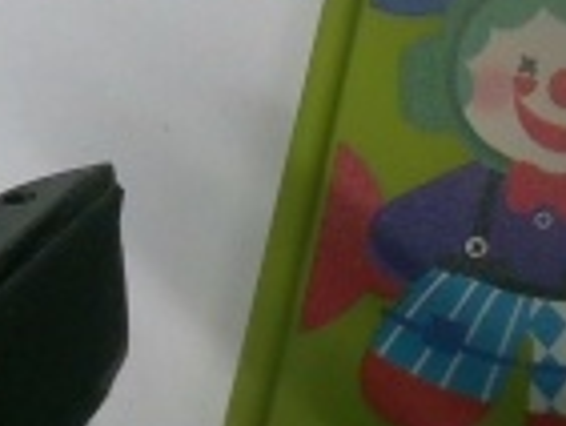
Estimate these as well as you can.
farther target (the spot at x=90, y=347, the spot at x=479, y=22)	the spot at x=479, y=22
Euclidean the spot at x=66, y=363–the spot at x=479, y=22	3.1 inches
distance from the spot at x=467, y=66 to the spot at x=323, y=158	1.0 inches
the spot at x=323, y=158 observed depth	5.1 inches
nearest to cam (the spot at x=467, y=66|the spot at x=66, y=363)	the spot at x=66, y=363
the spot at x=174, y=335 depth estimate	5.6 inches
